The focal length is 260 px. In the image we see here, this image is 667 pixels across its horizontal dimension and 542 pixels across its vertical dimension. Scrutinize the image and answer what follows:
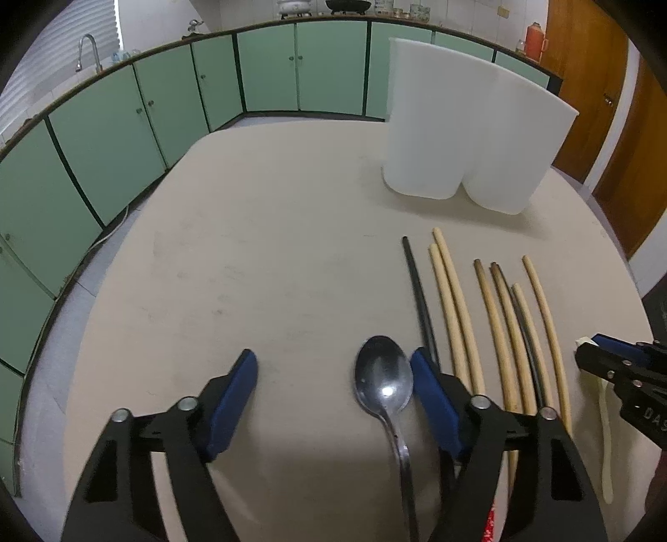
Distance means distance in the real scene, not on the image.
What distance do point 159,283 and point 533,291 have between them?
0.263 m

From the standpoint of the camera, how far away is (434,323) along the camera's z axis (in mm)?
132

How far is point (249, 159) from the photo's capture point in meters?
0.226

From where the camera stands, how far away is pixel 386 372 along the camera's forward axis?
108 mm

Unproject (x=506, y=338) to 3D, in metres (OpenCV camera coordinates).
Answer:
(0.104, 0.033, 0.126)

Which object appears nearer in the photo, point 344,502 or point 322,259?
point 344,502

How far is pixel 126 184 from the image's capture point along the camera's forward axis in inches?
35.05

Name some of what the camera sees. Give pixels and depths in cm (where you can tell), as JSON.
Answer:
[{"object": "metal spoon", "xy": [383, 377], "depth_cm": 10.7}, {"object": "beige round table", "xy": [250, 250], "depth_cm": 15.9}, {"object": "tap", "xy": [97, 62]}]

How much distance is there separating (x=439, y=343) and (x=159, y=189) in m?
0.285

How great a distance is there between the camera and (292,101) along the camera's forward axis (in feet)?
4.760

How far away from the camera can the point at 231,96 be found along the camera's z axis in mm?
1364

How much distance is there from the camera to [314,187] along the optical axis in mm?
197

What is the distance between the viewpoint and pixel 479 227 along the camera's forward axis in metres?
0.176

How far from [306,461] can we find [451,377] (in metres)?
0.072

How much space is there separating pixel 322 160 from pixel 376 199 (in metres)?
0.075

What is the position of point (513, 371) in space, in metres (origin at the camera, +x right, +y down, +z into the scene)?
(0.104, 0.051, 0.114)

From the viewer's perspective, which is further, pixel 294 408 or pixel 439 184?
pixel 439 184

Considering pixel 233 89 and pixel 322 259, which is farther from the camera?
pixel 233 89
